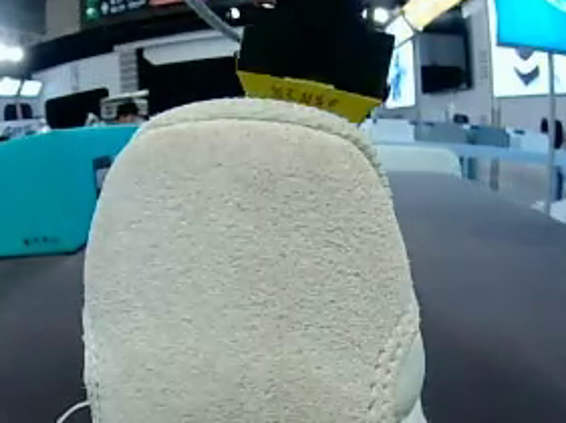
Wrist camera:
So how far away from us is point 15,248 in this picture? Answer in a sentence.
From where the picture was taken, point 15,248 is about 0.435 m away.
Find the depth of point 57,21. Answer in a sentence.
The depth of point 57,21 is 5.567 m.
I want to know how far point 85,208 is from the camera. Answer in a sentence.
Point 85,208 is at a depth of 0.471 m.
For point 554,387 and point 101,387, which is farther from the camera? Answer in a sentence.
In this photo, of point 554,387 and point 101,387, the more distant one is point 554,387.
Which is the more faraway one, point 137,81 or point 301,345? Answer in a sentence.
When point 137,81 and point 301,345 are compared by camera distance, the farther is point 137,81.
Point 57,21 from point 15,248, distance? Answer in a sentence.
Point 57,21 and point 15,248 are 6.792 m apart.
